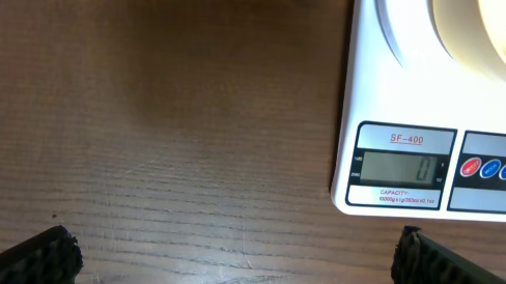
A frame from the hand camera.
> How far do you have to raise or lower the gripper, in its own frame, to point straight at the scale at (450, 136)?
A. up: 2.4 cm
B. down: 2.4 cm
B.
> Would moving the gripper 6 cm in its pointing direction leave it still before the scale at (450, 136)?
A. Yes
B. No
A.
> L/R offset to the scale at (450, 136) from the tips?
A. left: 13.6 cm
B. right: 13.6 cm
B.
